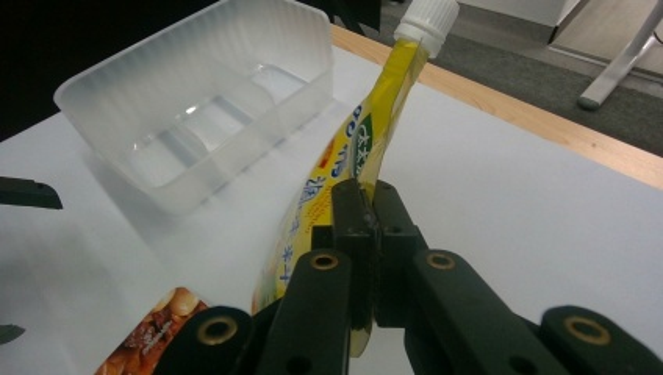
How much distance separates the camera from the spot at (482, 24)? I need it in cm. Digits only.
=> 156.8
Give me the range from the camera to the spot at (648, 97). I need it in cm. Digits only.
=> 117.9
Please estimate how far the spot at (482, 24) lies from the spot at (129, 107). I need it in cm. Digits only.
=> 166.9
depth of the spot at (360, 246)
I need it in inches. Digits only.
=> 3.1
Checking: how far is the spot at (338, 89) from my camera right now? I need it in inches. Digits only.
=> 15.6
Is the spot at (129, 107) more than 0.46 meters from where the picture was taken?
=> nope
